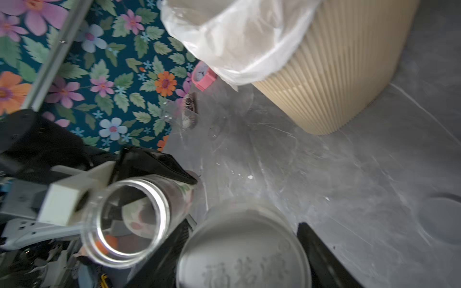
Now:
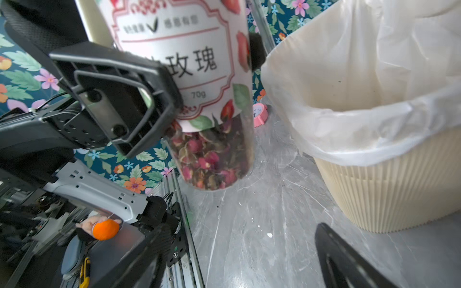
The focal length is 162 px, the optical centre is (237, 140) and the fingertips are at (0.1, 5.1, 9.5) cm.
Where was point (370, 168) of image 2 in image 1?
[290, 72]
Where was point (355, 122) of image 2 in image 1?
[238, 18]
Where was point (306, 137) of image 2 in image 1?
[213, 63]
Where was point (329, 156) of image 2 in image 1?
[246, 75]
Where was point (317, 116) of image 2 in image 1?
[205, 31]
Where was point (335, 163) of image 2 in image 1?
[255, 80]
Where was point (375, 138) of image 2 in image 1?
[270, 32]
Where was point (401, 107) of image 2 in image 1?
out of view
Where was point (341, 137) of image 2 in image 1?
[238, 46]
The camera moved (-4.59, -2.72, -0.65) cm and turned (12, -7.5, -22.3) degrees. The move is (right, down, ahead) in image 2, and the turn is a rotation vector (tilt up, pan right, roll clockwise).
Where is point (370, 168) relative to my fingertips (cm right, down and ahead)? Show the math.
Match in image 1: (290, 72)
Lens distortion: small
Corrected for the turn = (290, 72) rotated by (-12, 7.5, 22.3) degrees = (327, 134)
Parallax in x = 327 - 370 = -43 px
Pixels from centre = 327 - 237 = 90 px
Depth = (focal length * move right - pixels from centre * move ahead) / parallax = (162 * (-4.59) - 90 * (-0.65)) / (-43) = (-743.58 - (-58.5)) / (-43) = -685.08 / (-43) = 15.9 cm
Right of the camera ~ 13.0 cm
Down from the camera ~ 2.6 cm
From the fingertips = (right, down, depth) - fingertips = (13.0, 2.6, 15.9) - (0.1, 5.1, 9.5) = (12.9, -2.5, 6.4) cm
Between the fingers? no
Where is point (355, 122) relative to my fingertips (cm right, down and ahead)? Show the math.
Match in image 1: (238, 18)
Lens distortion: small
Corrected for the turn = (238, 18) rotated by (-12, 7.5, 22.3) degrees = (294, 74)
Parallax in x = 294 - 355 = -61 px
Pixels from centre = 294 - 237 = 57 px
Depth = (focal length * move right - pixels from centre * move ahead) / parallax = (162 * (-4.59) - 57 * (-0.65)) / (-61) = (-743.58 - (-37.05)) / (-61) = -706.53 / (-61) = 11.6 cm
Right of the camera = (x - centre x) * depth / focal length = (355 - 237) * 11.6 / 162 = 8.4 cm
Down from the camera = (y - centre y) * depth / focal length = (122 - 140) * 11.6 / 162 = -1.3 cm
From the fingertips = (right, down, depth) - fingertips = (8.4, -1.3, 11.6) - (0.1, 5.1, 9.5) = (8.3, -6.4, 2.1) cm
Between the fingers? no
